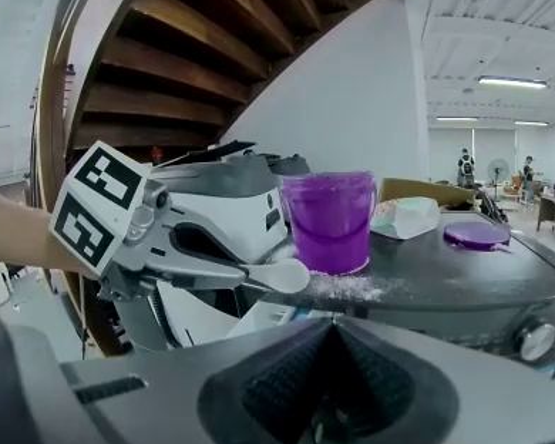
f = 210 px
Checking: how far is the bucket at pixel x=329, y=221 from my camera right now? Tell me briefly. Roughly 321 mm from the viewpoint.
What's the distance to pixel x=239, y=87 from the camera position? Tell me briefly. 1621 mm from the camera.
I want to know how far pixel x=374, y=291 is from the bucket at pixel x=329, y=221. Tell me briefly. Close to 125 mm.
